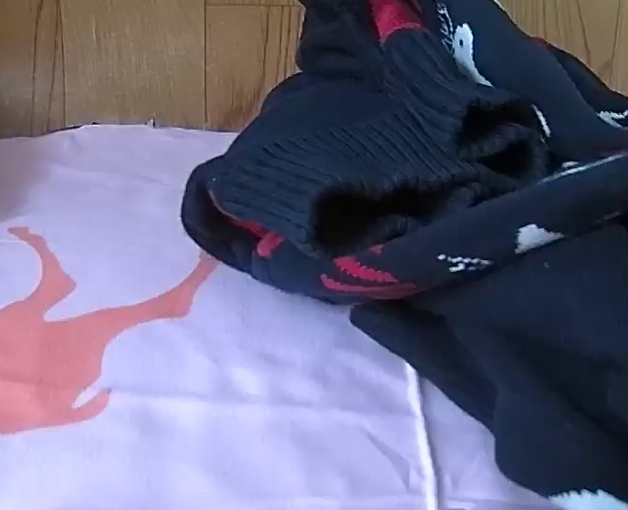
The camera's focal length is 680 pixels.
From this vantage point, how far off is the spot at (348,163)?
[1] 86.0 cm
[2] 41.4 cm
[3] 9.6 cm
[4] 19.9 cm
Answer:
[4] 19.9 cm
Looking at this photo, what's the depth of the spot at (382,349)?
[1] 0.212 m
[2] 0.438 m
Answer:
[1] 0.212 m
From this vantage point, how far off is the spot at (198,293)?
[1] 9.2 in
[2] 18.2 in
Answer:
[1] 9.2 in
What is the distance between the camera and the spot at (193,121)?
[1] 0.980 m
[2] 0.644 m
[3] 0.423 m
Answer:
[3] 0.423 m
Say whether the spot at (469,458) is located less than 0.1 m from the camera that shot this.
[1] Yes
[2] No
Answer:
[2] No
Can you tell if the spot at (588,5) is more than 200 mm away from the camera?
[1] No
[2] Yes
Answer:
[2] Yes
